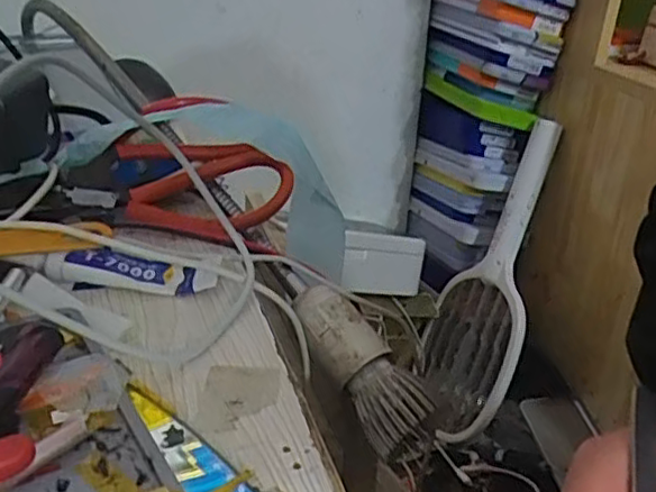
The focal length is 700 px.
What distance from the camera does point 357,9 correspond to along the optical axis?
956 mm

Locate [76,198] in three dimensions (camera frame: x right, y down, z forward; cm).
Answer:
(-13.8, -2.6, 38.2)

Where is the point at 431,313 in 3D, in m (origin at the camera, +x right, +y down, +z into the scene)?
(0.145, 0.095, 0.976)

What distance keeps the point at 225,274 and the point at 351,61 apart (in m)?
0.683

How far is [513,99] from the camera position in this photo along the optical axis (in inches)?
36.08

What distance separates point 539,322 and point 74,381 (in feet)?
2.644

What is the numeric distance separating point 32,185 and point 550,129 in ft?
2.232

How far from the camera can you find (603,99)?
2.717ft

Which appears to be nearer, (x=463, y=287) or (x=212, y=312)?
(x=212, y=312)

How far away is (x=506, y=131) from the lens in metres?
0.936

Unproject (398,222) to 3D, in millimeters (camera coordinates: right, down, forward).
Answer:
(111, -36, 1100)

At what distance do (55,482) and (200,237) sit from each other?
17.8cm

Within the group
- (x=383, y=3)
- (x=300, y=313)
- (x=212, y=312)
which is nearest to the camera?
(x=212, y=312)

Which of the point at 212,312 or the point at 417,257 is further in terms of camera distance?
the point at 417,257

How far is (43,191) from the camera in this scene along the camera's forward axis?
379 mm

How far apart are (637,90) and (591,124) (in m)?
0.075

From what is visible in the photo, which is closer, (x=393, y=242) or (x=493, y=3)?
(x=493, y=3)

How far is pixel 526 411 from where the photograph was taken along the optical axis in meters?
0.852

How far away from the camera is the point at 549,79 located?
0.899m

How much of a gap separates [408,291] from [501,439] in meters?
0.232

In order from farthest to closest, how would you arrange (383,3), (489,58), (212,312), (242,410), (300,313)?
(383,3), (489,58), (300,313), (212,312), (242,410)

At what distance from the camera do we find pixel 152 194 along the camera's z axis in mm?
409

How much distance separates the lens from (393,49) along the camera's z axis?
100.0 centimetres
